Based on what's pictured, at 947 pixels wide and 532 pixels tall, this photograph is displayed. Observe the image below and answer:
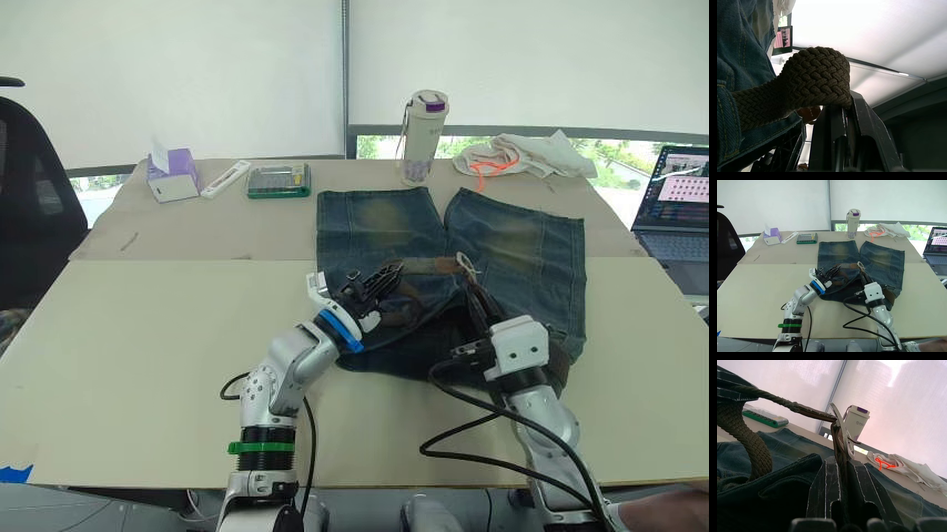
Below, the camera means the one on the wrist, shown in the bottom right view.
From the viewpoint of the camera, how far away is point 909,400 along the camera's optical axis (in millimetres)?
765

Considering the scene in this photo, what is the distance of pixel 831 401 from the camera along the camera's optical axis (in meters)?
0.838

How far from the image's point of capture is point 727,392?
108mm

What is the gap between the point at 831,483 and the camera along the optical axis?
2.56 inches

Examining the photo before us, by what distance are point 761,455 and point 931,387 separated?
35.37 inches

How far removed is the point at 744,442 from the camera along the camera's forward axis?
125 mm

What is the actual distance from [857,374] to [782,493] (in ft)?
2.779

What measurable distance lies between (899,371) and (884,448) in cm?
42.5

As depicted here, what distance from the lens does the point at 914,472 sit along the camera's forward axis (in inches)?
22.72

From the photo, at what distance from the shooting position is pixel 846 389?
822 millimetres

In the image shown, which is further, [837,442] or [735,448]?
[735,448]

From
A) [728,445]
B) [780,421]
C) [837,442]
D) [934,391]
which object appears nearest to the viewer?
[837,442]

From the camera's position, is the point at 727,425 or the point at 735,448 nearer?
the point at 727,425

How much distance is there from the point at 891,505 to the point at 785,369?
0.960 metres

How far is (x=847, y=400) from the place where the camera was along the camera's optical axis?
2.707ft

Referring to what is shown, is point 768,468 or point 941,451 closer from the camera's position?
point 768,468

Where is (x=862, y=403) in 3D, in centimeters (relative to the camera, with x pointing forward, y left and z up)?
(81.4, -17.8, 24.0)

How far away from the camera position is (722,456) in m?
0.242

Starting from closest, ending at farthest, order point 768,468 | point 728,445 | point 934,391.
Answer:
point 768,468, point 728,445, point 934,391

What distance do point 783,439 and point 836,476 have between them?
39.8 centimetres

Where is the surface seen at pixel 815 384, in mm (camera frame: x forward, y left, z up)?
(833, 97, 359)

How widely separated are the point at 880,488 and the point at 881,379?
0.848 meters

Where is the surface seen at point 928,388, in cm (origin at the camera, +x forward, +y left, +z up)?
(73.5, -50.9, 30.1)
